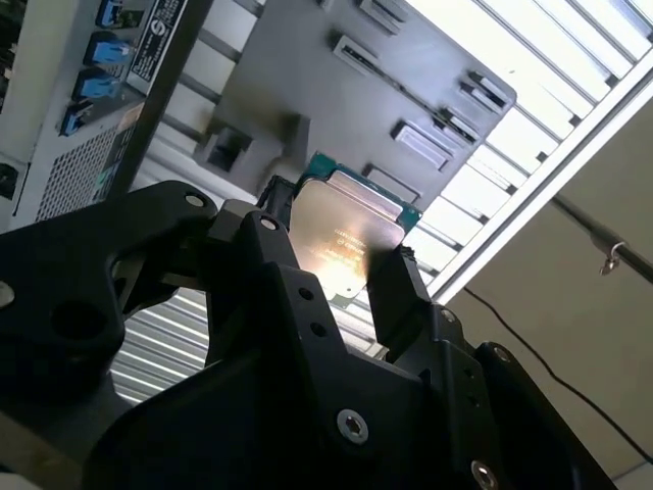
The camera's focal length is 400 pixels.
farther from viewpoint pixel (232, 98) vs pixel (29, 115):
pixel (232, 98)
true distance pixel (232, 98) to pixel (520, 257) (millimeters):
1334
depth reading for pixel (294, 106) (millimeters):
348
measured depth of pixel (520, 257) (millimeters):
1420
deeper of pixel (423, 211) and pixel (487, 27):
pixel (423, 211)
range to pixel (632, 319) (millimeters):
1583
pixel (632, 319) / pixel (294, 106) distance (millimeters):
1800
